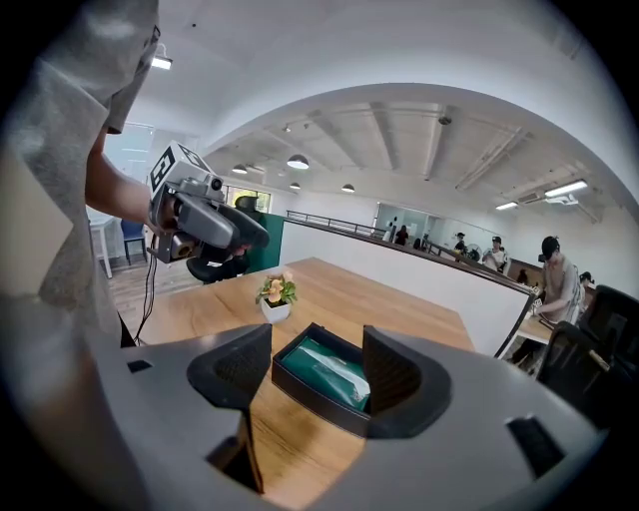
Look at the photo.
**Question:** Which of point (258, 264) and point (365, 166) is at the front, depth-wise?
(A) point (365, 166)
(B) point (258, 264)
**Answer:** B

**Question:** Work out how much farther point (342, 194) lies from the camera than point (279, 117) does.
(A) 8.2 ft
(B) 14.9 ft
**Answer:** B

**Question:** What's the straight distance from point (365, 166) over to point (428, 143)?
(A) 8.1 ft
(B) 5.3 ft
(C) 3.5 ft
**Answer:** A

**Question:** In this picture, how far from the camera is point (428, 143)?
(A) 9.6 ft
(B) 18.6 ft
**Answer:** A

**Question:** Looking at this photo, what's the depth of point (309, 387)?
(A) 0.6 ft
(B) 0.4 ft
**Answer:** A

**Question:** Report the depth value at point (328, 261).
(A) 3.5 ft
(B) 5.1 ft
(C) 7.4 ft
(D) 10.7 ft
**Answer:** A

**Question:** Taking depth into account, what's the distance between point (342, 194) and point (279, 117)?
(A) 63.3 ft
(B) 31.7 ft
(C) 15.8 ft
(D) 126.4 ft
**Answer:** C

